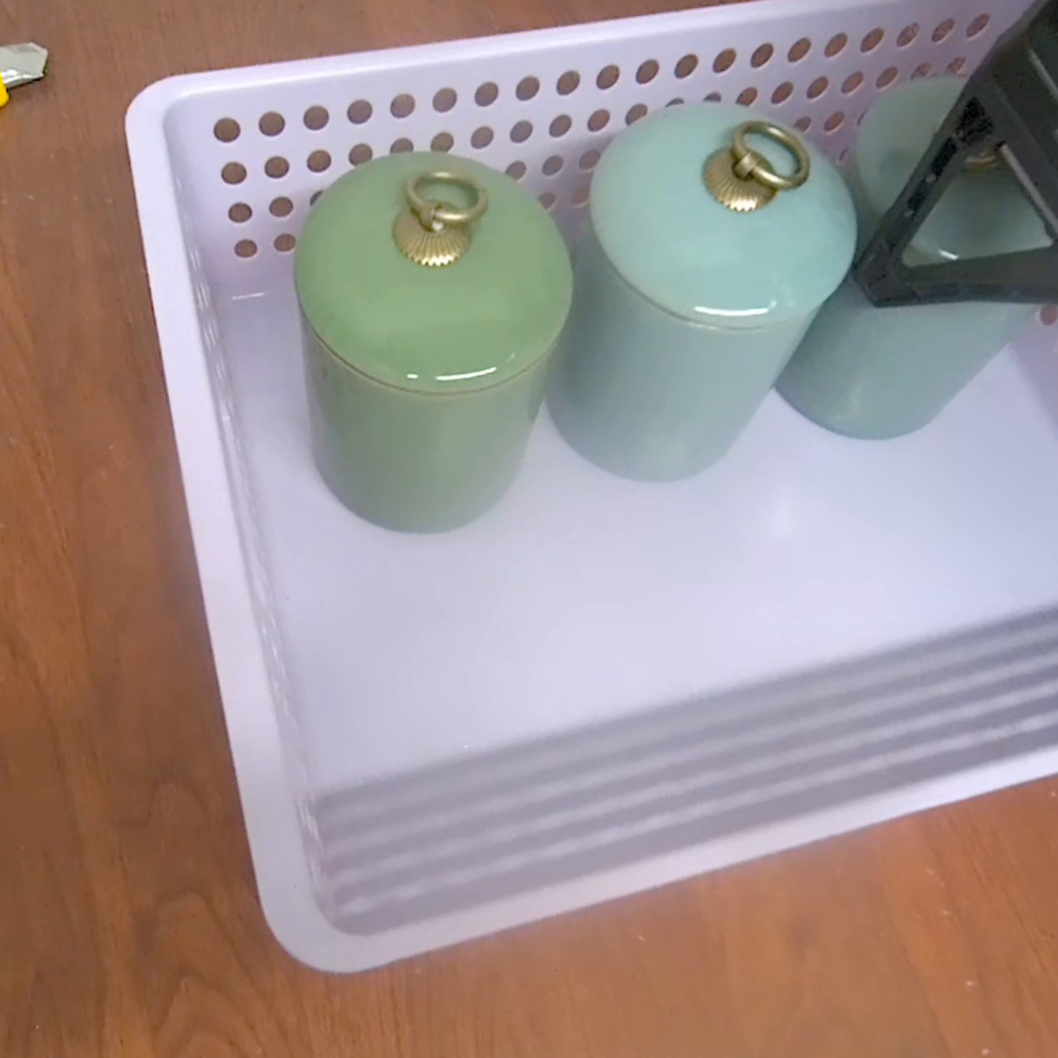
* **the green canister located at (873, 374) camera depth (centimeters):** 31.3
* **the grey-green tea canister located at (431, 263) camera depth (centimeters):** 24.5
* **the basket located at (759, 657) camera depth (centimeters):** 31.1
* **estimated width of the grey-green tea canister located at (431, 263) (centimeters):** 7.0
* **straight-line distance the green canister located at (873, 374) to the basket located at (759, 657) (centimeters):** 10.2
